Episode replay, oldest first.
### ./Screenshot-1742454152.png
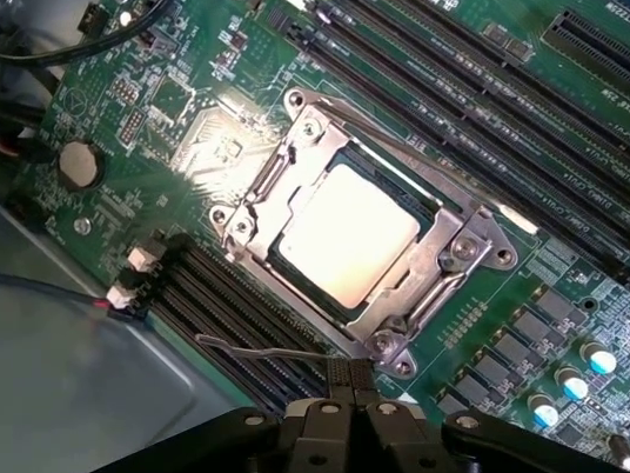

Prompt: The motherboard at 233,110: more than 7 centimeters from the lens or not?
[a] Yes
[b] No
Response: a

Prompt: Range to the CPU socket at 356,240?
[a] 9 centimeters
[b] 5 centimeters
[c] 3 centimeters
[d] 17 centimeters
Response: d

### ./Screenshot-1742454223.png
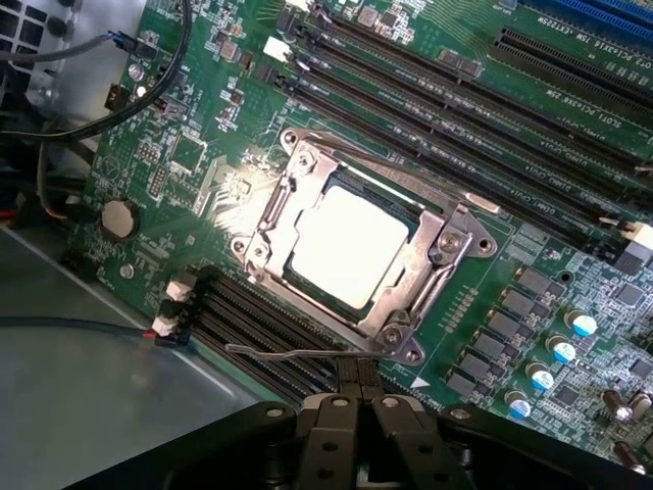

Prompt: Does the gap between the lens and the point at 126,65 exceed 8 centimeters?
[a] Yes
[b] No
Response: a

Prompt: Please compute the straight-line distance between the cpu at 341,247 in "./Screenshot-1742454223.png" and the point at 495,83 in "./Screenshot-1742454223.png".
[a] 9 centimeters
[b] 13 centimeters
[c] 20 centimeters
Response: a

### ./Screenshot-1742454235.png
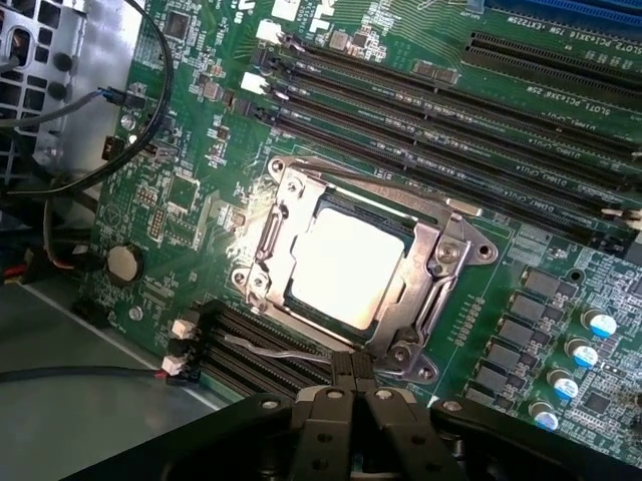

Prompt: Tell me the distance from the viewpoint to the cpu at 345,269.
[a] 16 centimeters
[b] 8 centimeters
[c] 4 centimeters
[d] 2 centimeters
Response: a

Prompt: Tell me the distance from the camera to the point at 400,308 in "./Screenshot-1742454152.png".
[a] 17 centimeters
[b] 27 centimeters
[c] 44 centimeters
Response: a

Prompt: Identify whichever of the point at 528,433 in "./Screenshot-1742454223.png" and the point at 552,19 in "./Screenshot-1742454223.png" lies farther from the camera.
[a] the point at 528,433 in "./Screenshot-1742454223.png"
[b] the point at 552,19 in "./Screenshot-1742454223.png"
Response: b

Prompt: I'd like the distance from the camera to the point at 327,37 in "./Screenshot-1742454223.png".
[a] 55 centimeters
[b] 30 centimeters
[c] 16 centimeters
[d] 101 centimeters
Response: c

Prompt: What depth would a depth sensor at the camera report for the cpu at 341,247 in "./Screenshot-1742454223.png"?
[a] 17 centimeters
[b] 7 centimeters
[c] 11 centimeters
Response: a

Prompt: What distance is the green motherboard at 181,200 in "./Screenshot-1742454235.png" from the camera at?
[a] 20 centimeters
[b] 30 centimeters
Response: a

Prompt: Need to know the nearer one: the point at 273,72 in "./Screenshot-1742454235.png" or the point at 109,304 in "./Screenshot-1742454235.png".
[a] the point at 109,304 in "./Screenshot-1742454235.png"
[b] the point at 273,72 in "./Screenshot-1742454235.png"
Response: b

